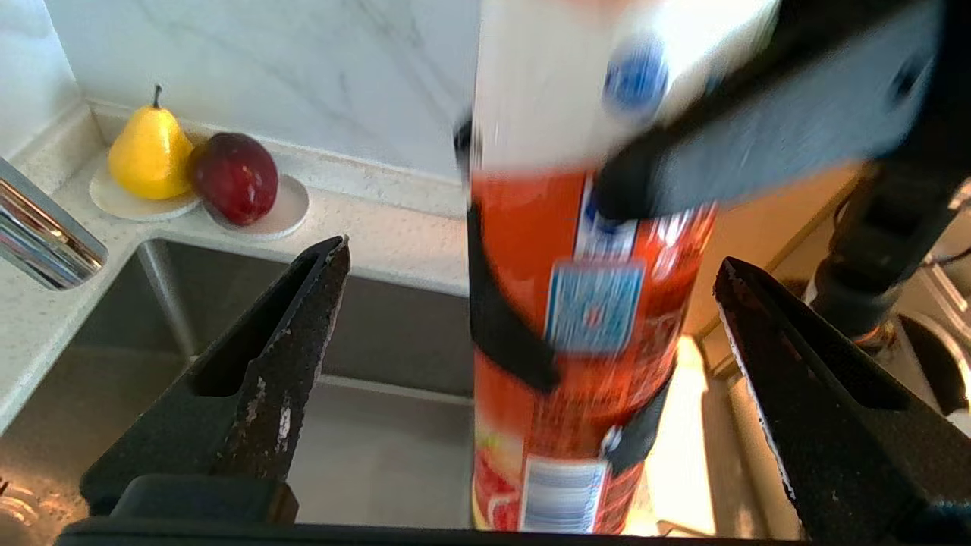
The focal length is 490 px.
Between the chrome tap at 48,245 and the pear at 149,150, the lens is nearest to the chrome tap.
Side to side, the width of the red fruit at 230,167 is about 7.2 cm.
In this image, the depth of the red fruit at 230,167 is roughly 44.6 cm.
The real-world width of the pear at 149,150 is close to 7.6 cm.
